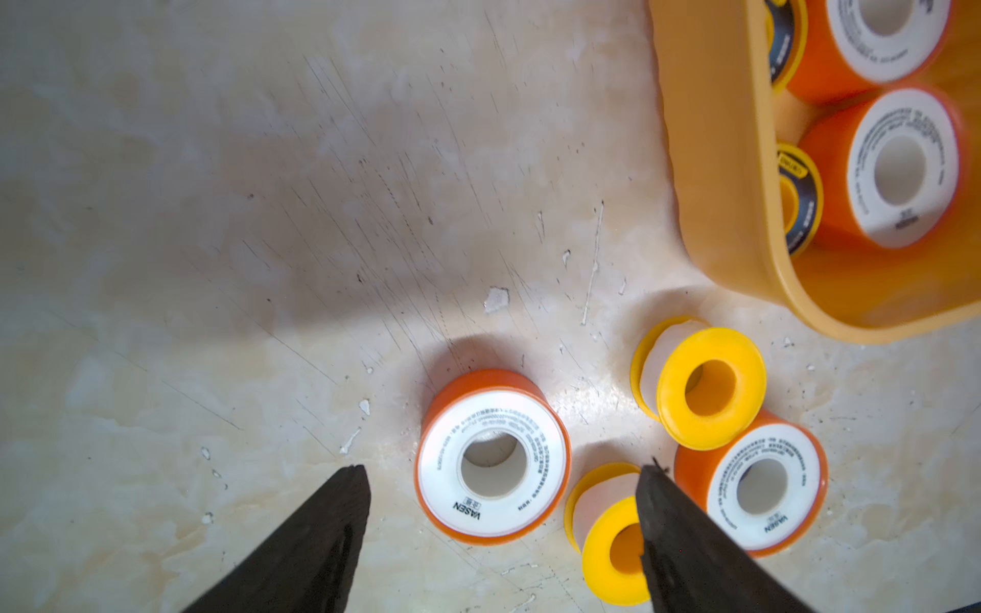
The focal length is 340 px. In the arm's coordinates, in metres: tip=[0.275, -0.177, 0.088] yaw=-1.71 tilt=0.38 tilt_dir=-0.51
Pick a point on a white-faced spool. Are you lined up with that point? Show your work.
White-faced spool: pixel (493, 458)
Going straight down, the gripper lands at: (476, 408)
Error right in the picture ≈ 0.010 m
Error up in the picture ≈ -0.036 m
Picture right, in the arm's axes = (cos(yaw), sin(yaw)) = (cos(-1.71), sin(-1.71)) = (-0.139, -0.990)
Picture up, in the arm's axes = (-sin(yaw), cos(yaw)) = (0.990, -0.139)
Move = error right × picture right + error up × picture up = 0.010 × (-0.139, -0.990) + (-0.036) × (0.990, -0.139) = (-0.037, -0.005) m
Goal = tip + move = (0.275, -0.177) + (-0.037, -0.005) = (0.238, -0.182) m
Length of the move = √((-0.037)² + (-0.005)²) = 0.037 m
Lined up (within 0.02 m)? 0.037 ≥ 0.02, so no
